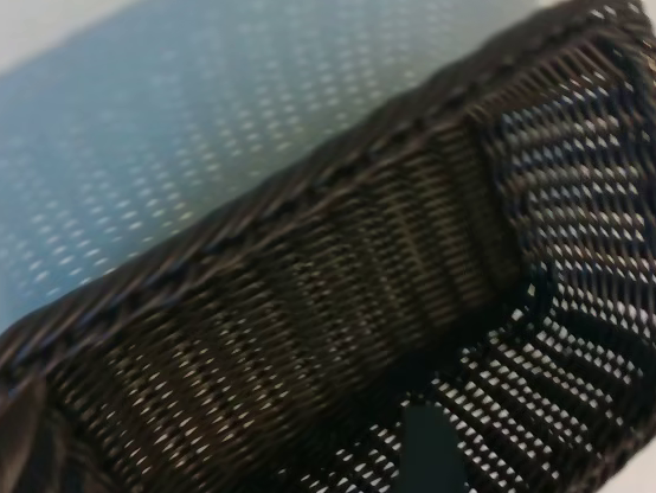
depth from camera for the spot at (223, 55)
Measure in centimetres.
26.6 centimetres
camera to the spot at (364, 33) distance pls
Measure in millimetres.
289 millimetres
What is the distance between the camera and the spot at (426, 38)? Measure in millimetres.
303 millimetres
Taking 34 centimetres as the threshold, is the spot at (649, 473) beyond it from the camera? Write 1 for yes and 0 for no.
1
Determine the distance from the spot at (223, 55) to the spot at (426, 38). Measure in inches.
4.1 inches
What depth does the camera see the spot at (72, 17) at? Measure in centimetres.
23.9 centimetres
